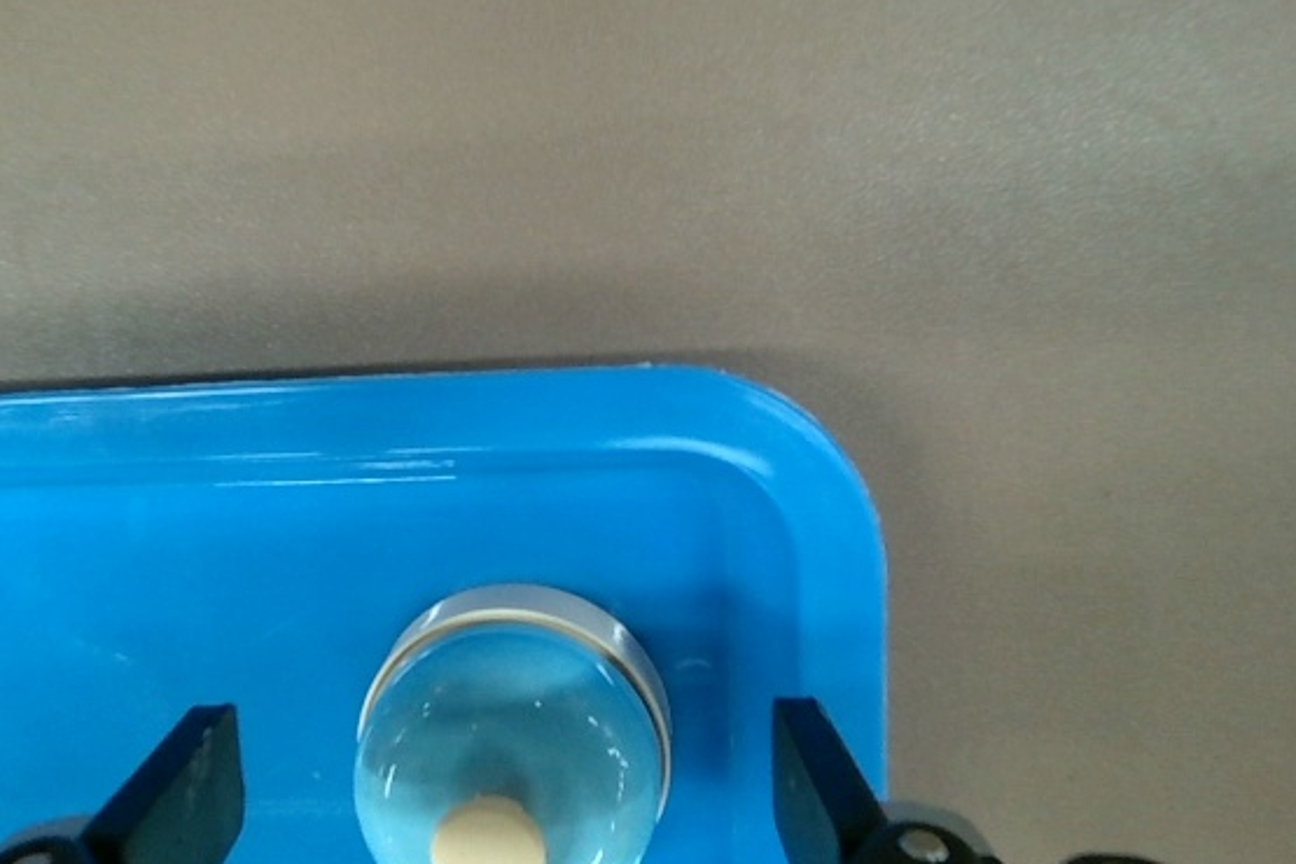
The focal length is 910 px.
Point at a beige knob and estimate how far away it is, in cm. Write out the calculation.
Location: (491, 841)
Endpoints: (430, 852), (545, 852)
Apparent size = 545 − 430 = 115 px
Actual size ≈ 1.9 cm
Depth = focal length × actual size ÷ apparent size = 910 × 1.9 ÷ 115 = 15.0 cm
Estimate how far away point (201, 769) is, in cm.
13.3
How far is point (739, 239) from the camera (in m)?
0.175
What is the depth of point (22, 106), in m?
0.185
